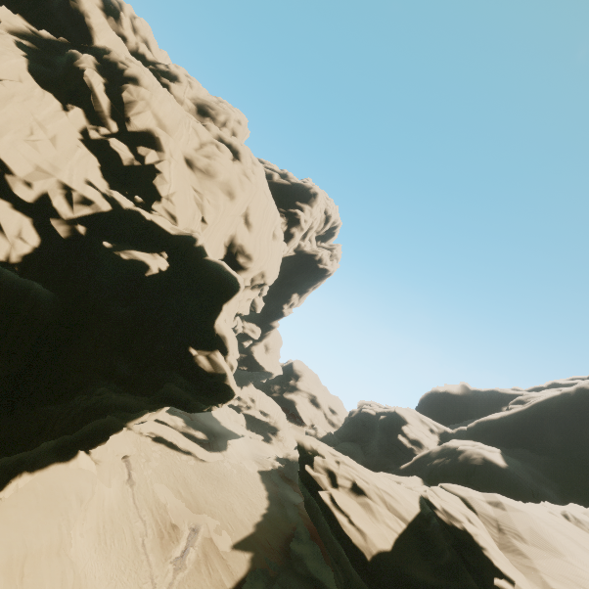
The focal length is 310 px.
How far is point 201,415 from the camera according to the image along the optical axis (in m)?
49.6

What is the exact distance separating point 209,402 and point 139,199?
36.3 ft

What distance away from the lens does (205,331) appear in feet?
48.7

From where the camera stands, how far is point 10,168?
1214 cm

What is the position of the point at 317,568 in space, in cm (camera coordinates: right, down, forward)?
(231, 2791, 3258)

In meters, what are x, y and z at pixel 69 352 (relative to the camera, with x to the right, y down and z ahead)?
(-9.35, 2.40, 13.04)

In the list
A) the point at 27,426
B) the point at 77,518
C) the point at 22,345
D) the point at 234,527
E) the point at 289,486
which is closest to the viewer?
the point at 22,345

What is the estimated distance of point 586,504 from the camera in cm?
3385

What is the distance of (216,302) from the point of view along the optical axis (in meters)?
14.3

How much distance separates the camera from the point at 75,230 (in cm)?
1320

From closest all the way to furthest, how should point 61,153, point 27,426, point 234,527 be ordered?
point 27,426 < point 61,153 < point 234,527

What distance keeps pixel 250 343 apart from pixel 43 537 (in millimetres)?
48601

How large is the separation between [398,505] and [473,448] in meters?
26.6

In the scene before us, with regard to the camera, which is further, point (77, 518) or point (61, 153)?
point (77, 518)

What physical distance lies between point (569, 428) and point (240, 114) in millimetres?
57587

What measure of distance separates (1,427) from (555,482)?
166ft

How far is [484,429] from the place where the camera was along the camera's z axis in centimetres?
4713

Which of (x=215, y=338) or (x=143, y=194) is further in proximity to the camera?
(x=143, y=194)

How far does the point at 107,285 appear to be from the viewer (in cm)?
1290

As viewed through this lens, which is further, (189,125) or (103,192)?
(189,125)

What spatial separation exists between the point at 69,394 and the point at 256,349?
5365cm

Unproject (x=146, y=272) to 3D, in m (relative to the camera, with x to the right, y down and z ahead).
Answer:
(-6.15, -0.93, 12.92)

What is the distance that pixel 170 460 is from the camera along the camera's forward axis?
129 ft
